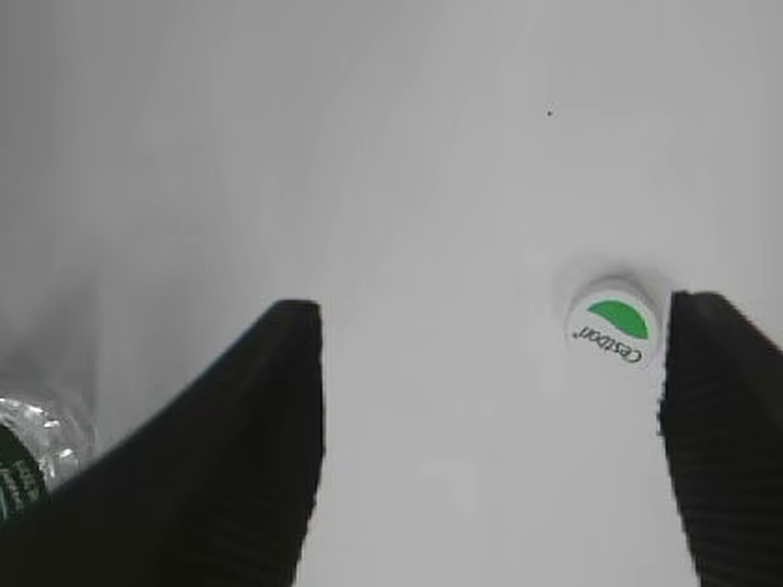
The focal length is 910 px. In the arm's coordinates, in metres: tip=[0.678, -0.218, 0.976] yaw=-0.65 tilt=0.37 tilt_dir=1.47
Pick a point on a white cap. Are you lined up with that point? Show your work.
White cap: pixel (614, 323)
Where the gripper would land: (596, 185)
Offset right in the image: about 0.007 m
Offset up in the image: about -0.046 m
Image right, in the arm's axes = (cos(yaw), sin(yaw)) = (cos(-0.65), sin(-0.65)) = (0.796, -0.605)
Image up, in the arm's axes = (-sin(yaw), cos(yaw)) = (0.605, 0.796)
Move = offset right * image right + offset up * image up = 0.007 * (0.796, -0.605) + (-0.046) * (0.605, 0.796) = (-0.022, -0.041) m
Goal = tip + move = (0.678, -0.218) + (-0.022, -0.041) = (0.656, -0.259) m
Length of the move = sqrt((-0.022)^2 + (-0.041)^2) = 0.047 m
Lined up (within 0.02 m)? 0.047 >= 0.02, so no
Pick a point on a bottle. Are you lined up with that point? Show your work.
Bottle: pixel (4, 448)
Where the gripper would land: (596, 185)
Offset right in the image: about -0.202 m
Offset up in the image: about -0.092 m
Image right, in the arm's axes = (cos(yaw), sin(yaw)) = (cos(-0.65), sin(-0.65)) = (0.796, -0.605)
Image up, in the arm's axes = (-sin(yaw), cos(yaw)) = (0.605, 0.796)
Move = offset right * image right + offset up * image up = -0.202 * (0.796, -0.605) + (-0.092) * (0.605, 0.796) = (-0.216, 0.049) m
Goal = tip + move = (0.678, -0.218) + (-0.216, 0.049) = (0.462, -0.169) m
Length of the move = sqrt((-0.216)^2 + 0.049^2) = 0.221 m
Lined up (within 0.02 m)? 0.221 >= 0.02, so no
